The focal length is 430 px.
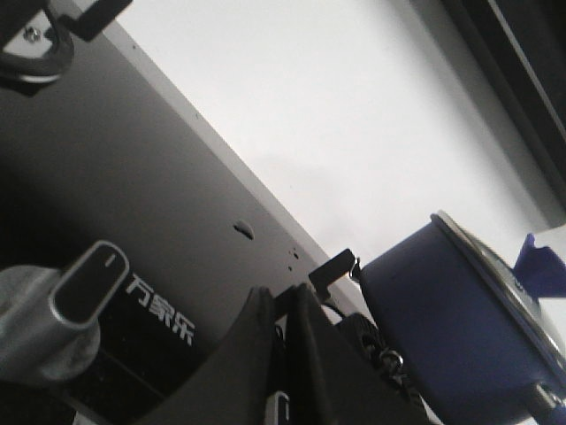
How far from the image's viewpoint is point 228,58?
0.53 metres

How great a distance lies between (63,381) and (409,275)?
25.6cm

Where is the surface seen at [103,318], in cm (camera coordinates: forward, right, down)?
(19.1, -7.8, 5.4)

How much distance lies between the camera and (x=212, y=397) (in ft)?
0.21

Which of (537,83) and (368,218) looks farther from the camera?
(368,218)

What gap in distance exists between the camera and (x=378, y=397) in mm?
68

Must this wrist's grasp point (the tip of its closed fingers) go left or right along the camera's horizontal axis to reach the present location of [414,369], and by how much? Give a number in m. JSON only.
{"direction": "right", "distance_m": 0.091}

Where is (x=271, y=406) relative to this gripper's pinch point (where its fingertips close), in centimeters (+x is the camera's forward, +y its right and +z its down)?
(8.2, -0.5, 6.2)

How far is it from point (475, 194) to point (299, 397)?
0.59 meters

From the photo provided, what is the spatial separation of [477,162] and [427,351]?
37.3 cm

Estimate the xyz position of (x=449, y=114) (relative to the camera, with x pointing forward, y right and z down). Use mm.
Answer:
(572, 217, -105)

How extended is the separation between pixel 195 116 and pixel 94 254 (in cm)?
39.8

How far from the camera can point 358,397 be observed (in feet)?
0.22

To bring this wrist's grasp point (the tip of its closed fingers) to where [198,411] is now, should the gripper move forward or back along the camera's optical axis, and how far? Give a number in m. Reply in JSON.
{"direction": "back", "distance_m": 0.055}

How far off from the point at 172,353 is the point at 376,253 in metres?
0.47

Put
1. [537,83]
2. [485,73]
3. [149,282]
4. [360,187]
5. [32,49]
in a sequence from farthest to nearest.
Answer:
[360,187] > [485,73] > [537,83] > [32,49] > [149,282]

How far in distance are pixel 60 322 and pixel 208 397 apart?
0.246ft

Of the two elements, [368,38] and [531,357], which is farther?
[368,38]

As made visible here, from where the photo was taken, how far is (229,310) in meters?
0.29

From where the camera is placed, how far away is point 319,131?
569 millimetres

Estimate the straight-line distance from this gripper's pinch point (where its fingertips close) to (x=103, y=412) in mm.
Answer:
92

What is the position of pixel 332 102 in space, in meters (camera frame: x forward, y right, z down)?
(0.556, 0.063, -0.118)

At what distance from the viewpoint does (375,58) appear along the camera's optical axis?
0.54 m

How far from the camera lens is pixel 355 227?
2.052 feet

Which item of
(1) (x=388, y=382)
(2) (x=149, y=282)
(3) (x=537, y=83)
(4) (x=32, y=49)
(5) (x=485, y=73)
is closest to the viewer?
(2) (x=149, y=282)

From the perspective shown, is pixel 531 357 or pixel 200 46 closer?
pixel 531 357

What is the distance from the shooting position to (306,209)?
611mm
